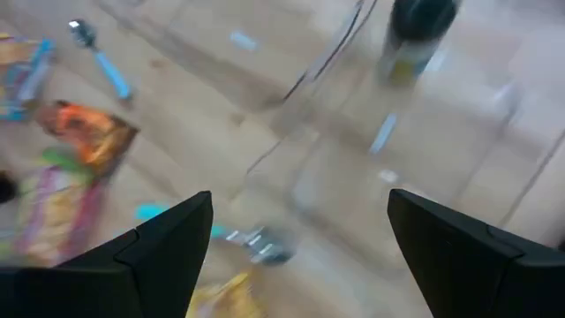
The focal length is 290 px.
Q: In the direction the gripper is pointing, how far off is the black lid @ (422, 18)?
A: 12.9 cm
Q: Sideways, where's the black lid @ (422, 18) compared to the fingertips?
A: 9.0 cm to the right
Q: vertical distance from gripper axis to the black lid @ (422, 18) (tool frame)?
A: 7.7 cm up
